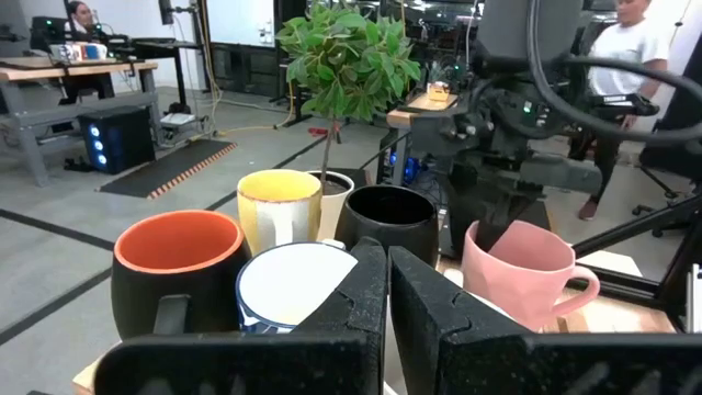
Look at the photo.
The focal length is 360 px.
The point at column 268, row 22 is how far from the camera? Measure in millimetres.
About 4944 millimetres.

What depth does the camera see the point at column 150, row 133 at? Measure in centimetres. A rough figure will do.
Roughly 354 centimetres.

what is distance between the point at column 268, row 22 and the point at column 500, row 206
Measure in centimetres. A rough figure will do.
It's about 544 centimetres.

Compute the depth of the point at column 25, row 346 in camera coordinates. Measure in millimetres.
Looks like 1527 millimetres.

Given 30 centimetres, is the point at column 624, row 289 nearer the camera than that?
No.

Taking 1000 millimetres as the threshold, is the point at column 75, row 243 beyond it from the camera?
Yes.

